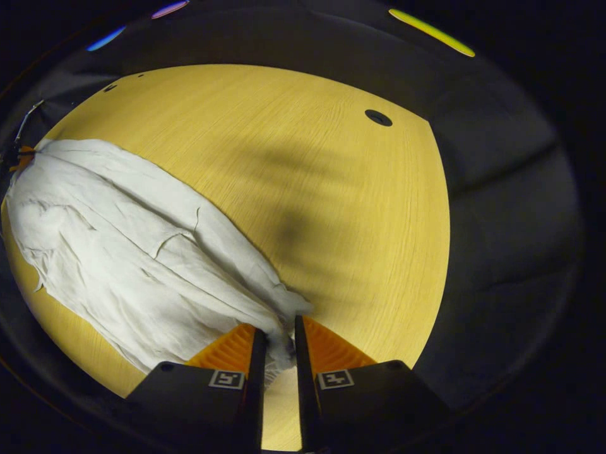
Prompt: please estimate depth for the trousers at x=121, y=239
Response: 139 millimetres

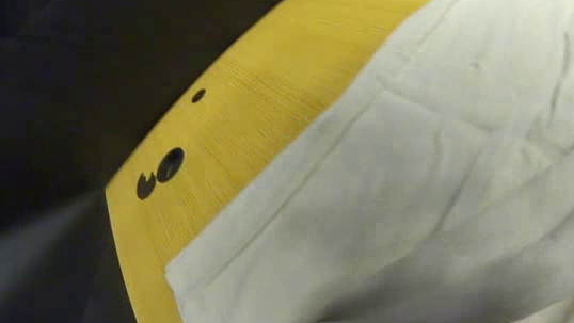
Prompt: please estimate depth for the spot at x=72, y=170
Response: 438 millimetres

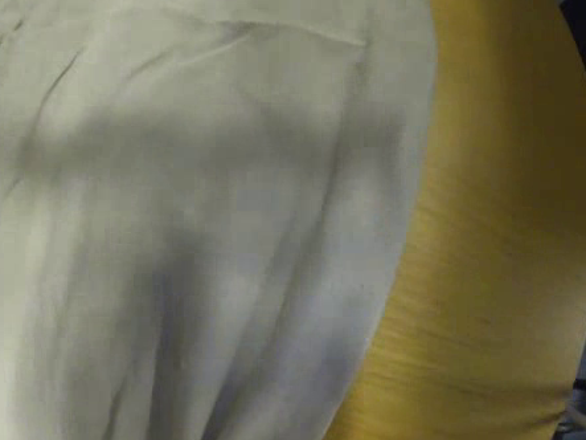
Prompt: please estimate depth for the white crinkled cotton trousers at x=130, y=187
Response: 123 millimetres

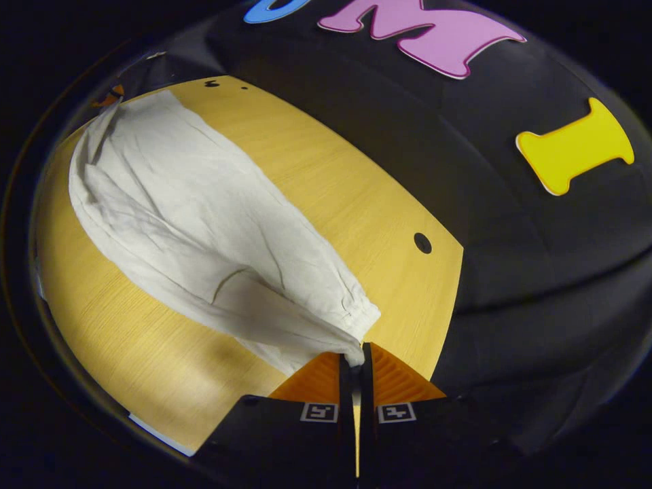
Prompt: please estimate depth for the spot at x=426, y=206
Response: 518 millimetres

